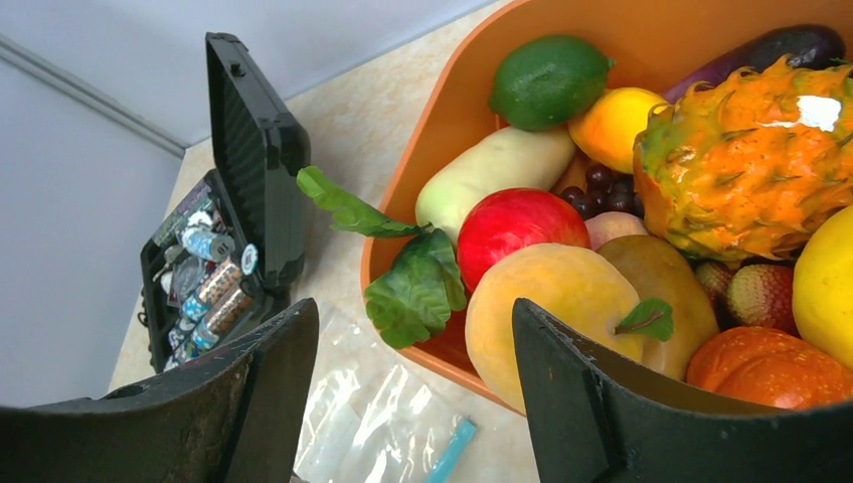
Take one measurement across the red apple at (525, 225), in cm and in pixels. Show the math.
Physical span: about 7.2 cm
Endpoints: (457, 252), (573, 207)
Span in the image = sqrt((573 - 457)^2 + (252 - 207)^2) = 124 px
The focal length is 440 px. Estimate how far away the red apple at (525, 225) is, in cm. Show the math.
Depth = focal length * physical span / span in the image = 440 * 7.2 / 124 = 25.5 cm
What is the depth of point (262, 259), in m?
0.555
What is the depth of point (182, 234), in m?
0.661
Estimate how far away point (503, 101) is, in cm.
33.5
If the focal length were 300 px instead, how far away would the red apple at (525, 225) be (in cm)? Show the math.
Depth = focal length * physical span / span in the image = 300 * 7.2 / 124 = 17.4 cm
